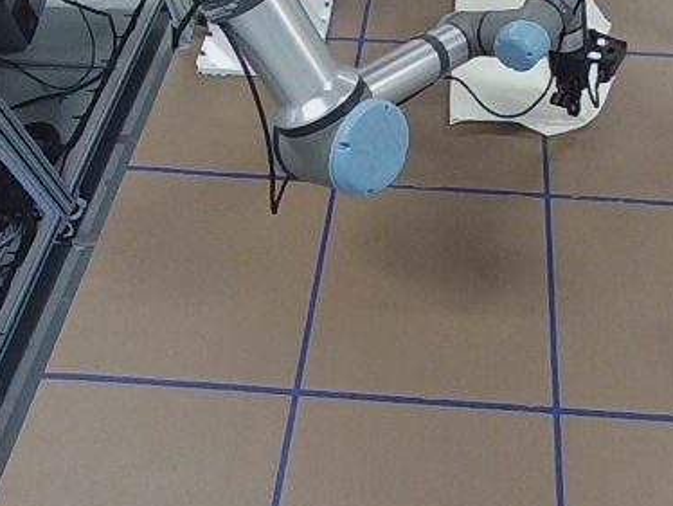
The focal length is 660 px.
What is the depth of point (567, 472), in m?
0.955
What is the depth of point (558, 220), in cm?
121.0
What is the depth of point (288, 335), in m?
1.079
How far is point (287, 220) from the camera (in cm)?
120.6
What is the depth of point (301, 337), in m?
1.079
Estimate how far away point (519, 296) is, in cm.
112.1
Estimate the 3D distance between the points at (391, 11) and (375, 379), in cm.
88.3
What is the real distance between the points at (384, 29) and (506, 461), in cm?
96.9
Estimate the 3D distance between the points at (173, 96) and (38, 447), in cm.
70.9
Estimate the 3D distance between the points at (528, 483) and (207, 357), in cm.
52.8
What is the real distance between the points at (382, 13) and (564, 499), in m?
1.092
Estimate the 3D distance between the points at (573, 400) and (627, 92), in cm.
68.5
